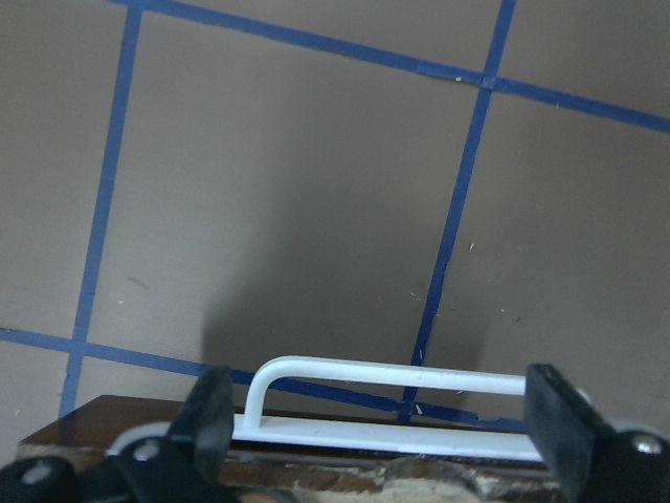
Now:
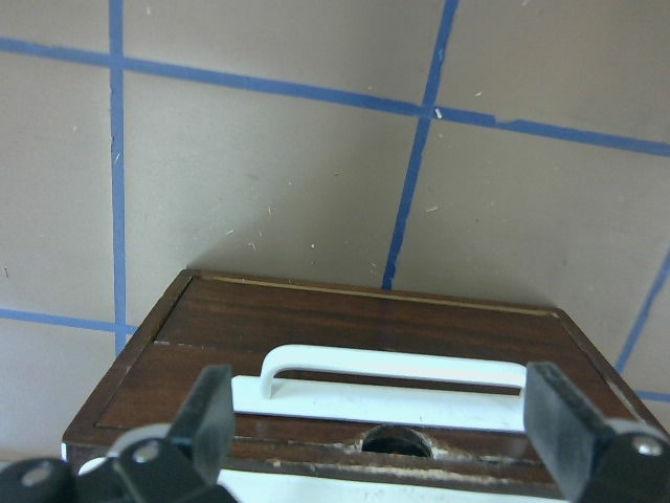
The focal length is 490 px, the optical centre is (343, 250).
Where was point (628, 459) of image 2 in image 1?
on the gripper
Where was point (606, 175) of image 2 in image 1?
hidden
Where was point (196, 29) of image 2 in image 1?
[191, 278]
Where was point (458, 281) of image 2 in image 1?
out of view
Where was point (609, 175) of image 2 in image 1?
hidden
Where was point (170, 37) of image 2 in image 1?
[159, 283]
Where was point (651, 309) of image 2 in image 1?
out of view
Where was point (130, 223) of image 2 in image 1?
hidden
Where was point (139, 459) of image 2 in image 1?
on the gripper
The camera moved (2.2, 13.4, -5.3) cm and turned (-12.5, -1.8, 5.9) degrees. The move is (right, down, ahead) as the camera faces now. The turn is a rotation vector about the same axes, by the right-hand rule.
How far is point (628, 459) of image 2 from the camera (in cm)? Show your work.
In image 1: it moves with the camera, so can't triangulate
Estimated depth ≈ 9.2 cm
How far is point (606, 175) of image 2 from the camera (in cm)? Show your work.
In image 1: hidden, so can't triangulate
Estimated depth ≈ 44.9 cm
